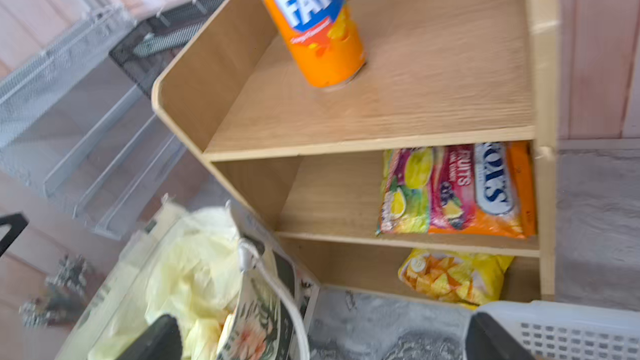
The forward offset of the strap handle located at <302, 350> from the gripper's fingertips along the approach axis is 20.3 cm.
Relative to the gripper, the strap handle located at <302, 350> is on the left.
